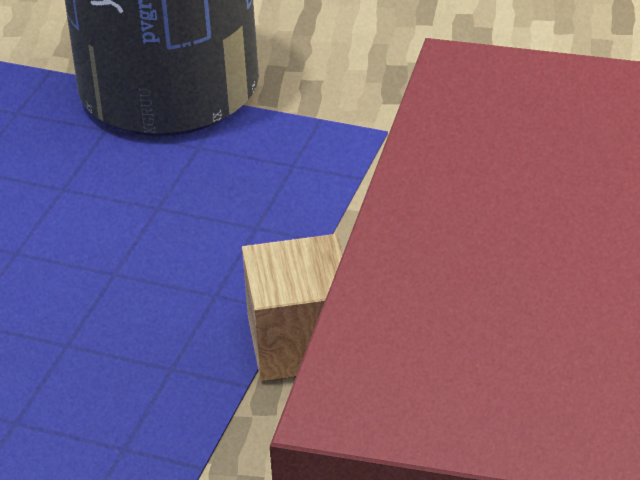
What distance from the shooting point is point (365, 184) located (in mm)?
759

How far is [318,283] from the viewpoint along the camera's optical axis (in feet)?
2.168

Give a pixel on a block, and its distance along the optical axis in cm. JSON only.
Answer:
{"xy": [287, 298], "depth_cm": 65.6}

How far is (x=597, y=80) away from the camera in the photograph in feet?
2.097

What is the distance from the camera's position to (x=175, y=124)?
776mm

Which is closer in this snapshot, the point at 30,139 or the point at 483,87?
the point at 483,87

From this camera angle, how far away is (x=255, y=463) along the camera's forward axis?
646 millimetres

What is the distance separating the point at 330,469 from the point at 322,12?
374 millimetres

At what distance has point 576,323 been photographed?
1.800 ft

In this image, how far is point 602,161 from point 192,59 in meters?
0.211

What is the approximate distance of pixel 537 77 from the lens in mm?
642

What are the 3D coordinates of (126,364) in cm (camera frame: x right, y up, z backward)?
(-6.8, -4.4, -68.3)

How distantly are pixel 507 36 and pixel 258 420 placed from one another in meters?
0.250

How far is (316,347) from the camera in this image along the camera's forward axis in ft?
1.789

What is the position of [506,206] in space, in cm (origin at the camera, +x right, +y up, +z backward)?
(5.7, 1.0, -59.0)

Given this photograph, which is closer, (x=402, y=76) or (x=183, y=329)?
(x=183, y=329)

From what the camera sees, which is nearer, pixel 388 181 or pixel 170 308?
pixel 388 181

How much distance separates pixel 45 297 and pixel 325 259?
0.112 meters
